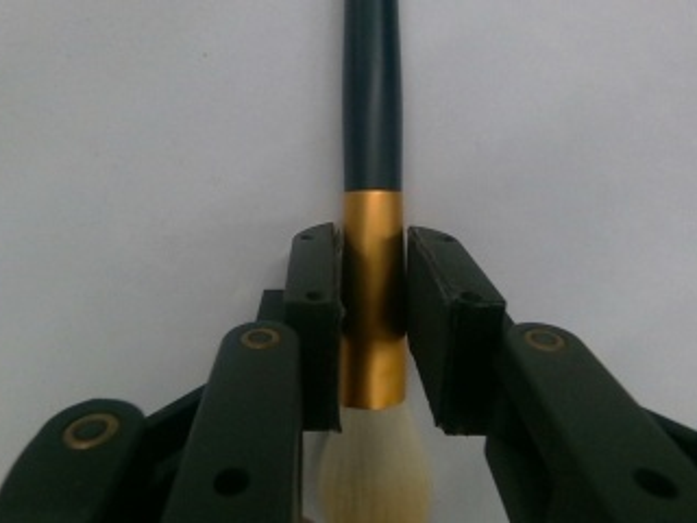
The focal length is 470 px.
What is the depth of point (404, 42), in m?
0.11
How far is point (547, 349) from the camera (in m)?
0.07
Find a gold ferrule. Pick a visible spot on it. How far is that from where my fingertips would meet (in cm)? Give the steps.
Where the fingertips would meet: at (365, 293), depth ≈ 11.4 cm
Gold ferrule: at (373, 234), depth ≈ 8.9 cm
Forward = object depth - fingertip depth = 8.9 - 11.4 = -2.5 cm
Right of the fingertips ≈ 0.0 cm
Down from the fingertips ≈ -1.3 cm
Total distance = √(forward² + right² + down²) = √((-2.5)² + 0.0² + (-1.3)²) = 2.8 cm
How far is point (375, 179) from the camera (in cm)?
8.9
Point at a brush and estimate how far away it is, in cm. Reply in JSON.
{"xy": [373, 478], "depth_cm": 9.3}
